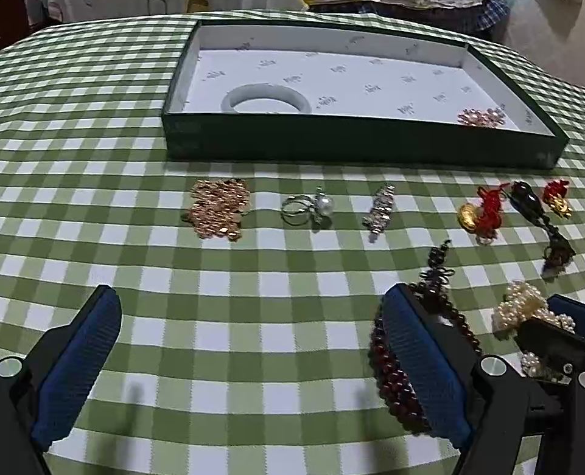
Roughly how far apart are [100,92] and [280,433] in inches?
12.39

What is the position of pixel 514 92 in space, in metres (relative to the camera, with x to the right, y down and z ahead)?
(0.237, -0.141, 0.321)

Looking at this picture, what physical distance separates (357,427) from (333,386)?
0.84 inches

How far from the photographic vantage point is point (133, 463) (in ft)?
0.379

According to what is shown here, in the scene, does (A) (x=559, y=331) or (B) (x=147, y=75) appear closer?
(A) (x=559, y=331)

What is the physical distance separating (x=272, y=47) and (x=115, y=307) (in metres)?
0.356

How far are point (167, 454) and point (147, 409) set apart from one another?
0.021m

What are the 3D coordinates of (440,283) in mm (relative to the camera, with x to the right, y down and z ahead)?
(74, 24, 178)

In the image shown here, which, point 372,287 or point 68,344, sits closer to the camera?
point 68,344

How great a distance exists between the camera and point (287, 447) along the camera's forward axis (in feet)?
0.427

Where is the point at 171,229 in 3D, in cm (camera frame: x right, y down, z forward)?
(-6.6, -0.4, 19.8)

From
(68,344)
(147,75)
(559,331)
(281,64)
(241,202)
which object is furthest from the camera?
(281,64)

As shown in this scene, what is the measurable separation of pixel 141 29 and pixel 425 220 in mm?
423

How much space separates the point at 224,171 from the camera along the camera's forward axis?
0.768ft

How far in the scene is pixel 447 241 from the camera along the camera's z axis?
0.212 meters

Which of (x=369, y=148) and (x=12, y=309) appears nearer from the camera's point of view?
(x=12, y=309)

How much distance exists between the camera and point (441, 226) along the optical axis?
22.0 cm

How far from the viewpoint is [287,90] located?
29.3cm

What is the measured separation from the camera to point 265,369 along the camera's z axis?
153mm

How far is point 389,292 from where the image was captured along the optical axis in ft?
0.373

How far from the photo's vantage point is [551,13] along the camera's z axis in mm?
1182

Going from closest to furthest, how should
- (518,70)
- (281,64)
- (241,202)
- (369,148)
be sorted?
(241,202) < (369,148) < (281,64) < (518,70)

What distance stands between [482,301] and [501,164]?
0.142 metres
